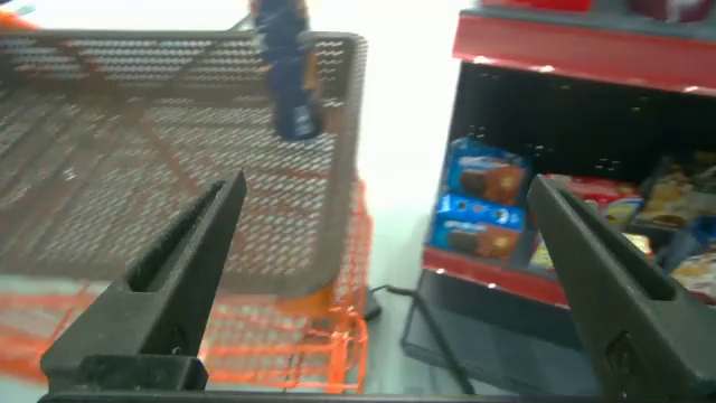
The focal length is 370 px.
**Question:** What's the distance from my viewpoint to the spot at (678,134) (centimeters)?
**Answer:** 52.9 cm

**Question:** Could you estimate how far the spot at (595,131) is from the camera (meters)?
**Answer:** 0.579 m

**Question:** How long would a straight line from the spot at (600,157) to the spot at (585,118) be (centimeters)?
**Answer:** 6.7 cm

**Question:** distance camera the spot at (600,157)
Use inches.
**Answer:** 23.0 in

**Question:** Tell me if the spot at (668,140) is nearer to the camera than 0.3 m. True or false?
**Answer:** False

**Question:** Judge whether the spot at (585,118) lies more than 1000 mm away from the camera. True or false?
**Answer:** False

